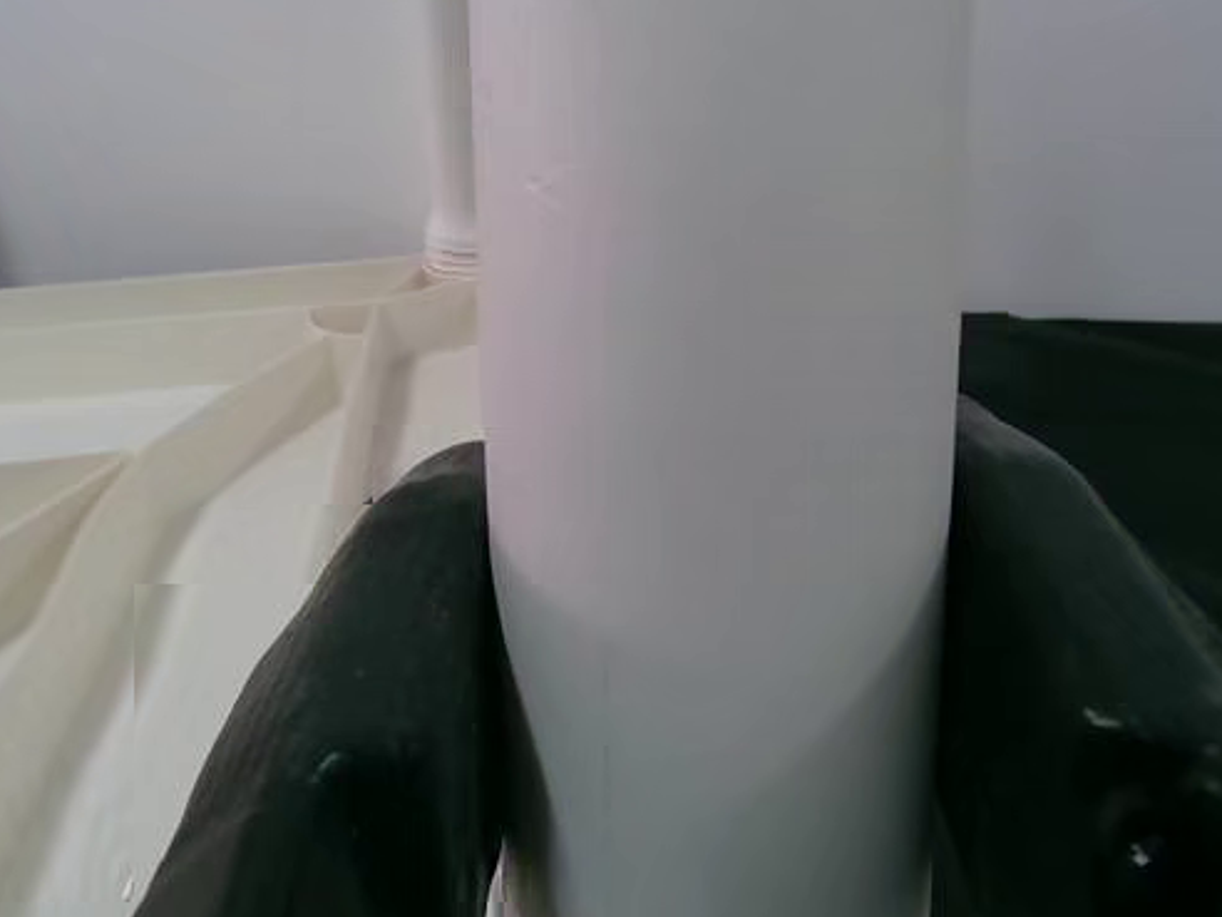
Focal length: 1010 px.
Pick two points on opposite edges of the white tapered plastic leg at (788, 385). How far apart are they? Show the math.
True size ≈ 3.2 cm
Endpoints: (483, 385), (954, 385)
Size in the image = 954 − 483 = 471 px
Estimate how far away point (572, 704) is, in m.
0.066
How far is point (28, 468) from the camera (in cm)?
33.8
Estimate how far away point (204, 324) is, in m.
0.426
